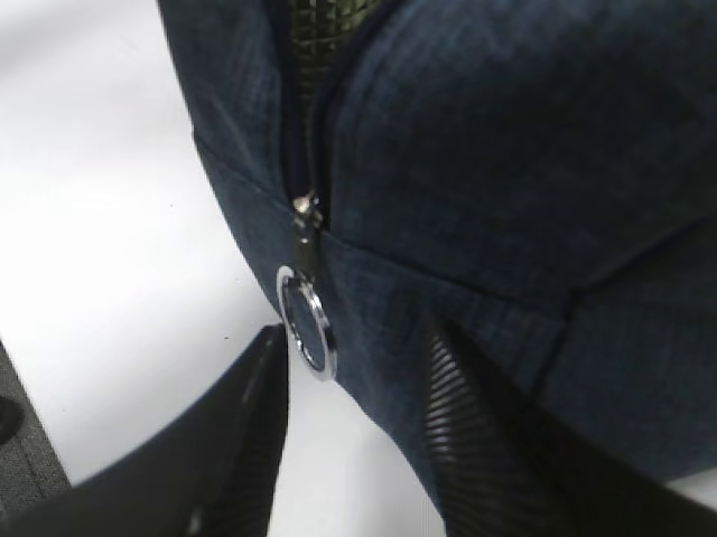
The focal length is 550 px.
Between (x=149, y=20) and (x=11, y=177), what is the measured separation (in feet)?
0.655

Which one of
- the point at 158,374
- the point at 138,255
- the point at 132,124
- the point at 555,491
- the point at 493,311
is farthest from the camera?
the point at 132,124

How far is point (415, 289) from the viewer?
0.380 ft

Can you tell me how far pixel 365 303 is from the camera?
125 mm

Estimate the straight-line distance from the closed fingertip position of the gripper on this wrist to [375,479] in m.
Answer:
0.079

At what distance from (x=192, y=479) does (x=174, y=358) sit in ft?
0.540

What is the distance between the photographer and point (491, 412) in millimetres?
83

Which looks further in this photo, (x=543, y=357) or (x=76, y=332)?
(x=76, y=332)

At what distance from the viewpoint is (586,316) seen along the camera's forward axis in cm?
10.3

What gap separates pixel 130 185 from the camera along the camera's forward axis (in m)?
0.303

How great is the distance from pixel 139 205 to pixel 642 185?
264 millimetres

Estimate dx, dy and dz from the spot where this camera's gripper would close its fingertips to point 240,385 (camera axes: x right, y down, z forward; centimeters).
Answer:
(-1.9, -0.3, -3.1)

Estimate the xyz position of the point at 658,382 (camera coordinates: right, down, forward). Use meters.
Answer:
(0.060, 0.027, 0.111)

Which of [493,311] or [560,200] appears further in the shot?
[493,311]

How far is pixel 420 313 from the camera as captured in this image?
11.9 cm

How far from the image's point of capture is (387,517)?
0.567ft

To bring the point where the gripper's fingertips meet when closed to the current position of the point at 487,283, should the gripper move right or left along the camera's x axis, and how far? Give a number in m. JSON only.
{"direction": "right", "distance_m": 0.026}

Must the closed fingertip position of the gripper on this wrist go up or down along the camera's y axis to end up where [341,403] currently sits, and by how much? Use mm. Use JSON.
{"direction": "down", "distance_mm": 32}

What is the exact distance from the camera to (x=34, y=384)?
0.712ft

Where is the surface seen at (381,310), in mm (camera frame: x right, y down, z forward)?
(5, 14, 124)

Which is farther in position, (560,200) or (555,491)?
(560,200)

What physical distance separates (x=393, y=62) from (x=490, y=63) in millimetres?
16

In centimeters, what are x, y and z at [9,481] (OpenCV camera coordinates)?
(-61.5, 40.9, 96.6)

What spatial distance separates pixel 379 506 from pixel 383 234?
0.351 feet

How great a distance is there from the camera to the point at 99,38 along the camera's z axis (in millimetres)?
438

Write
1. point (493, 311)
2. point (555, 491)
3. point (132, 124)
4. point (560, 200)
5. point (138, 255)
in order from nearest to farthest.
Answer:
point (555, 491) < point (560, 200) < point (493, 311) < point (138, 255) < point (132, 124)

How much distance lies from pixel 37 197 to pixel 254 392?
27.2 centimetres
